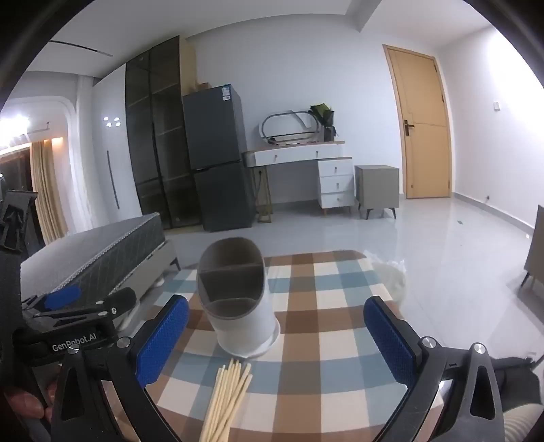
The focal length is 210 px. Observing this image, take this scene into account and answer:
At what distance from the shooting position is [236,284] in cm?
32.7

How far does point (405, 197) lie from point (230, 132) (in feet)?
7.409

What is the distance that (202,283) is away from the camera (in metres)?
0.322

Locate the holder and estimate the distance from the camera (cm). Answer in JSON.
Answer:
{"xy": [238, 299], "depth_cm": 29.5}

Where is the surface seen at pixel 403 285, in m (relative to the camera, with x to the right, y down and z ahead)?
(0.459, 0.178, 0.649)

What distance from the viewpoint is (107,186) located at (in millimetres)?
1957

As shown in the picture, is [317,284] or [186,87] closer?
[317,284]

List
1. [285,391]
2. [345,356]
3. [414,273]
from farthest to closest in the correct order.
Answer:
[414,273] → [345,356] → [285,391]

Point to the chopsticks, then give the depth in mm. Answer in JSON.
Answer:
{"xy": [228, 394], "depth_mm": 241}

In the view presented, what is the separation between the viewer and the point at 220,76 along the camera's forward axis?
188.7 centimetres

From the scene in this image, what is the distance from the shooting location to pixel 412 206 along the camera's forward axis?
6.751 ft

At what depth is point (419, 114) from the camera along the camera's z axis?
6.311 feet

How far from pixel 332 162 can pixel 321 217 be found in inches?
22.21

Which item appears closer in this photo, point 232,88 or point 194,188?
point 232,88

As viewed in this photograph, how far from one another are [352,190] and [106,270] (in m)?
2.040

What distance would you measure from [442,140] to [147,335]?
11.024 ft

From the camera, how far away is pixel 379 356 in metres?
0.270

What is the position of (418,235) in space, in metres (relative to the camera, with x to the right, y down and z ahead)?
(1.114, -0.007, 1.390)

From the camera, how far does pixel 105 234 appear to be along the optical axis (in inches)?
37.60
